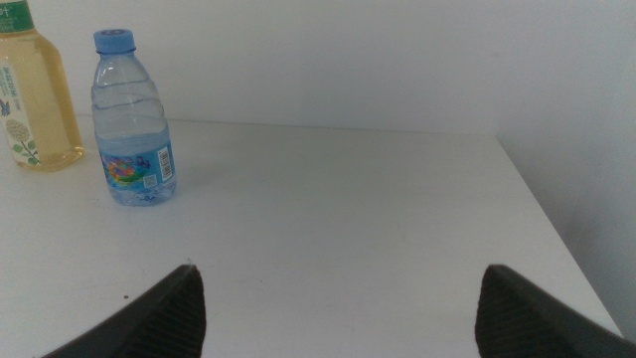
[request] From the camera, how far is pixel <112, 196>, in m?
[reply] Looking through the camera, pixel <112, 196> is about 0.461 m away.
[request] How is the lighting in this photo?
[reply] The lighting is soft and a little dim, with no harsh shadows.
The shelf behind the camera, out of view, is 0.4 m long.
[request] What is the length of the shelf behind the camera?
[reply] 0.4 m
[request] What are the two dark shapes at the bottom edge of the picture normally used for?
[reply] Gripping and holding objects
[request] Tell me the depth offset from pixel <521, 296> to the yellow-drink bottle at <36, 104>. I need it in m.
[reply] The depth of the yellow-drink bottle at <36, 104> minus the depth of pixel <521, 296> comes out to 0.367 m.
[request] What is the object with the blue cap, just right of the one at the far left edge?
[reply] A clear plastic bottle
